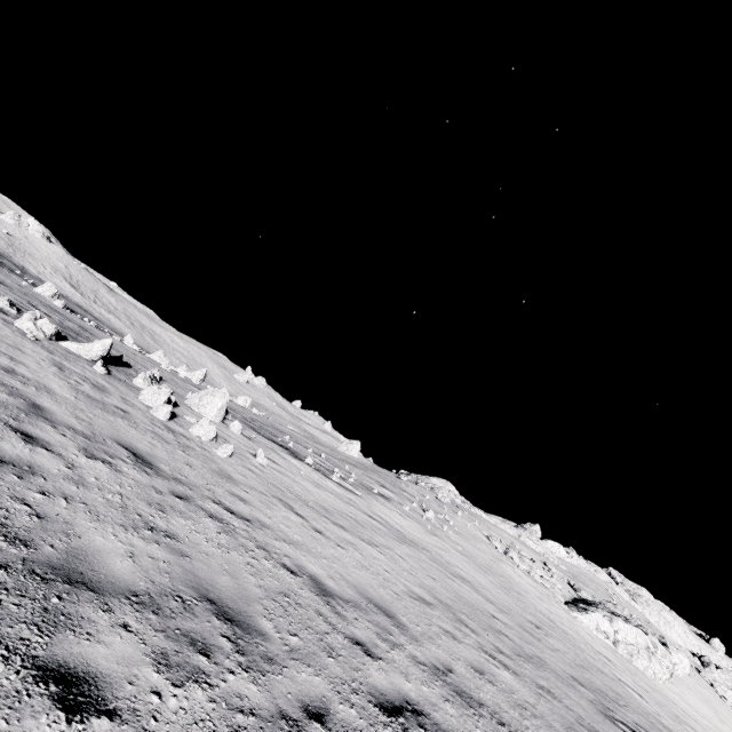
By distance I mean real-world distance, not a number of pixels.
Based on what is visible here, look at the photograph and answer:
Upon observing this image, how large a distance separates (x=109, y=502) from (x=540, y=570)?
114 ft

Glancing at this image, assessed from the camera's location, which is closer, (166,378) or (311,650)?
(311,650)

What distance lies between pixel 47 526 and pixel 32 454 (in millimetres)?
1650

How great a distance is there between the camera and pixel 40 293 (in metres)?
26.7

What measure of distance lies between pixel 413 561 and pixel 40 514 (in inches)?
462

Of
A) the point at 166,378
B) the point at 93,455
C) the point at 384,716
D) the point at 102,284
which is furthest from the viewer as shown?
the point at 102,284

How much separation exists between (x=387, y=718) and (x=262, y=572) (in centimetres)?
256

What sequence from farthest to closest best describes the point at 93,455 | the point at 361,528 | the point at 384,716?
the point at 361,528 → the point at 93,455 → the point at 384,716

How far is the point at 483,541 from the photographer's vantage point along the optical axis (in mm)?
28828

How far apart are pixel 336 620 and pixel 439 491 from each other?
39520 millimetres

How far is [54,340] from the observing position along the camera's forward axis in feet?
39.1

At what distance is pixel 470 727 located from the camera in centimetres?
530

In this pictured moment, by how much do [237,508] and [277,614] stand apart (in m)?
3.07

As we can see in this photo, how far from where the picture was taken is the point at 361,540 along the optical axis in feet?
37.1

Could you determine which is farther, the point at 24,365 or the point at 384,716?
the point at 24,365

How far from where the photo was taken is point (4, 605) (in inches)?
111

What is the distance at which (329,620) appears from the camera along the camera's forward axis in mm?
5703

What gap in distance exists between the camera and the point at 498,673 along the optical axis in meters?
8.13

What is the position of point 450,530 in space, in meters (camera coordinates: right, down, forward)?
(5.86, 11.44, 25.50)

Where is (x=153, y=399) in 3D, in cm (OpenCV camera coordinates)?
(-644, 102, 1112)

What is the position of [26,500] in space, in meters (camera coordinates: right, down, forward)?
(-3.77, 1.49, 4.07)

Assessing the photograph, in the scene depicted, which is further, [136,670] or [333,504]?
[333,504]

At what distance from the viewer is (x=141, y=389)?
1247 cm
